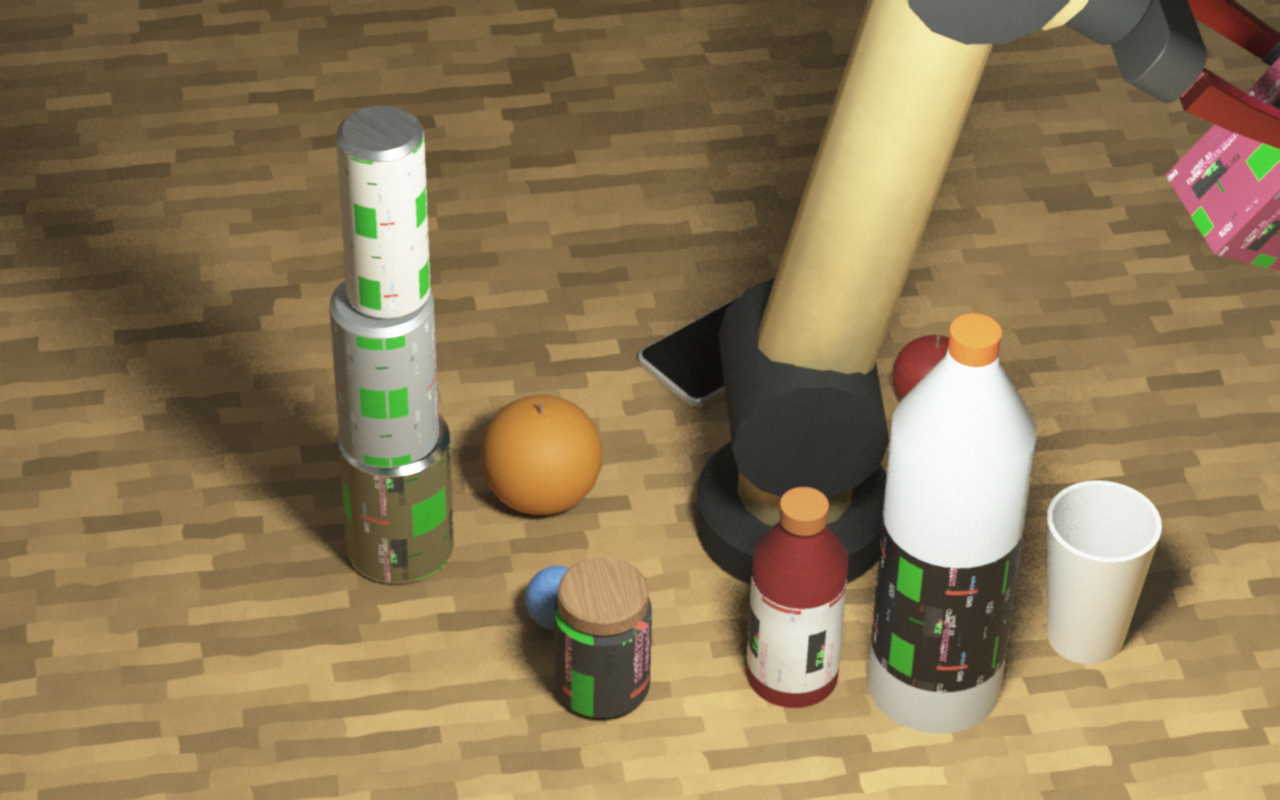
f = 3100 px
Q: Is the bottle near (951, 537) at less than 0.8 meters from the camera? True or false?
A: False.
Q: Please compute the straight-line distance between the jar near (602, 638) and the bottle near (951, 537). I need it in m. Tell me briefly.
A: I'd say 0.24 meters.
Q: Estimate how far from the lens the point at (787, 594) is. I need it in m. Tell me briefly.
A: Looks like 1.95 meters.
Q: How far is the jar near (602, 638) from where the picture was taken? I need it in m. Tell me briefly.
A: I'd say 1.96 meters.
Q: How far does the can near (399, 514) lie from the point of view of this shot? I need it in m. Tell me briefly.
A: Close to 2.05 meters.
Q: Compute the norm of the vector from the point at (787, 594) to the can near (399, 514). I need it in m. Tell me briefly.
A: They're about 0.27 meters apart.
